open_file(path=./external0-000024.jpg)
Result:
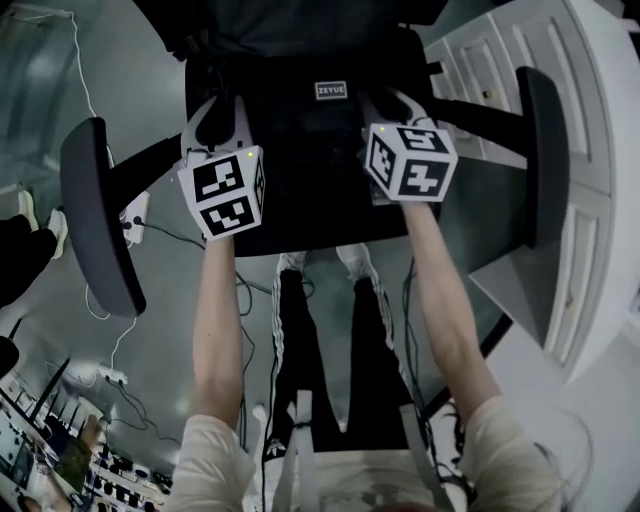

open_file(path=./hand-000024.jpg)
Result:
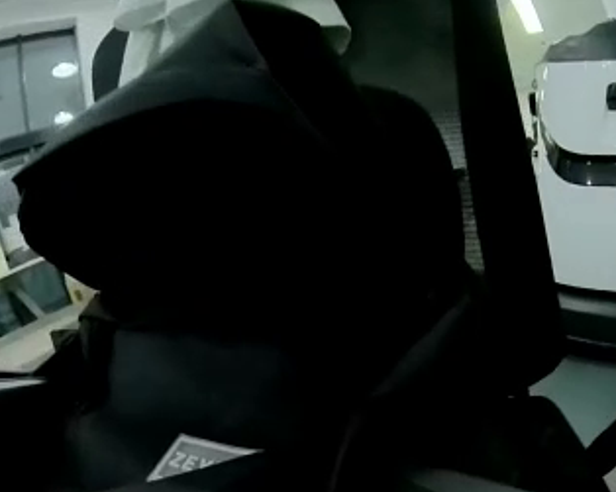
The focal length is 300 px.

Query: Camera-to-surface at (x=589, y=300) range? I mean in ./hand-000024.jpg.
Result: Approx. 72.7 centimetres.
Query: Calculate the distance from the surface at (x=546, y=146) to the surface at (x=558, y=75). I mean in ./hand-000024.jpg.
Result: Approx. 23.4 centimetres.
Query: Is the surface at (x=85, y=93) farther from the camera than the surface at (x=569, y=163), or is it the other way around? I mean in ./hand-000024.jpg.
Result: The surface at (x=569, y=163).
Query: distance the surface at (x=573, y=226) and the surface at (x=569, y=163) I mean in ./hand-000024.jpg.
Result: Approx. 20.1 centimetres.
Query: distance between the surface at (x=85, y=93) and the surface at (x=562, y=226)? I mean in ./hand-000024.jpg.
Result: Approx. 122.5 centimetres.
